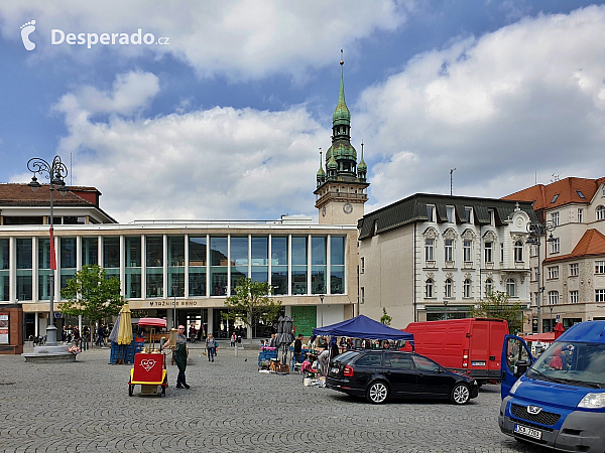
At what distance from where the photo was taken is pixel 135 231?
210 ft

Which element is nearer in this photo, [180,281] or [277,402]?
[277,402]

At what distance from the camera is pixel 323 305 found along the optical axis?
223 feet

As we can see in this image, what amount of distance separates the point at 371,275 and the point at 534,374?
50201 mm

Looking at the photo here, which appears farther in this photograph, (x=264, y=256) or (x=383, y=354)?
(x=264, y=256)

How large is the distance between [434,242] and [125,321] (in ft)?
98.4

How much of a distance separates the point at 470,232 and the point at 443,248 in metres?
2.96

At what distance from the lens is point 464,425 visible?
13375mm

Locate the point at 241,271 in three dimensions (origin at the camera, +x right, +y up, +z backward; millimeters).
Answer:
(-6319, -4648, -66062)

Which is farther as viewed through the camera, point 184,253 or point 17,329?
point 184,253

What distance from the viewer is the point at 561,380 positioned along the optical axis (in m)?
10.2

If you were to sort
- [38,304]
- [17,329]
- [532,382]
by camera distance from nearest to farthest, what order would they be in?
[532,382] → [17,329] → [38,304]

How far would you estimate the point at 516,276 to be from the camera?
53.9 m

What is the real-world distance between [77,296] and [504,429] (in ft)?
173

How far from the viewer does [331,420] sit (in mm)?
13578

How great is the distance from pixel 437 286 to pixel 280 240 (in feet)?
68.2

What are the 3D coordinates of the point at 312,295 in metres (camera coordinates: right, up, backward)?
(1.00, -7.24, -66.88)

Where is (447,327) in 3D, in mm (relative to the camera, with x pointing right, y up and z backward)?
(5140, -3600, -22656)

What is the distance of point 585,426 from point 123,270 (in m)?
59.7

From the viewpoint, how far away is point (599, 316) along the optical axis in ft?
199

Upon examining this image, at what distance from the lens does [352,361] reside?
1723 centimetres

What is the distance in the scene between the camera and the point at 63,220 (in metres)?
68.0

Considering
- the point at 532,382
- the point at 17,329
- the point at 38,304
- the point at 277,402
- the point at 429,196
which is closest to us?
the point at 532,382
